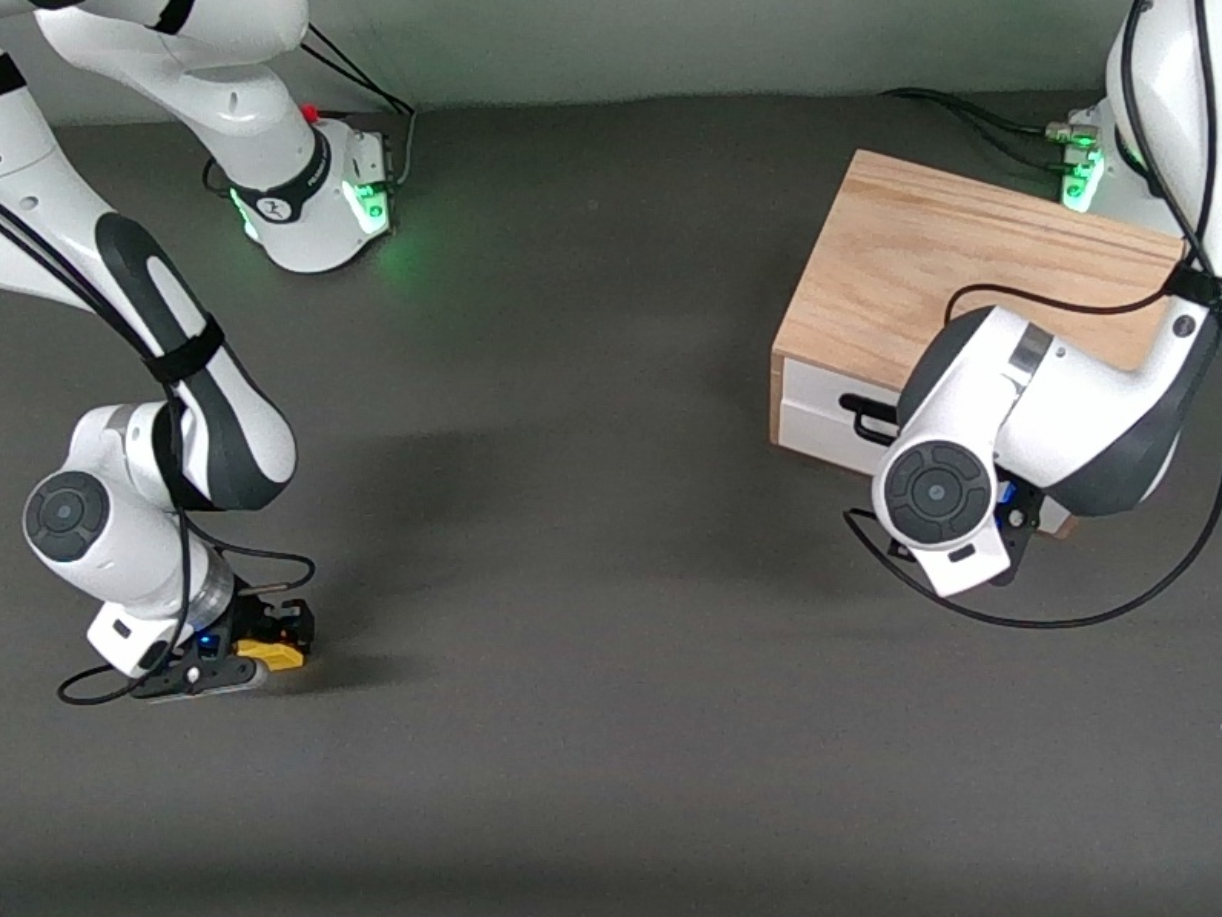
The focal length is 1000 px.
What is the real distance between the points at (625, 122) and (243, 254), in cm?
52.2
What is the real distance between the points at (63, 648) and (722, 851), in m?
0.758
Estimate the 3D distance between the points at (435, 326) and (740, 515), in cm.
45.3
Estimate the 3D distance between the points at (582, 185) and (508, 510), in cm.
45.1
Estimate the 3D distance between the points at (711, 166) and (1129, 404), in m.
0.799
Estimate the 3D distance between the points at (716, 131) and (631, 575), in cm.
61.5
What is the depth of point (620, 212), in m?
1.269
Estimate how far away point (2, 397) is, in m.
1.224
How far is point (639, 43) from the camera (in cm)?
127.5
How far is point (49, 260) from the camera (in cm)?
69.1
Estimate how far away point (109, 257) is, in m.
0.709
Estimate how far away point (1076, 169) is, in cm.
124.2
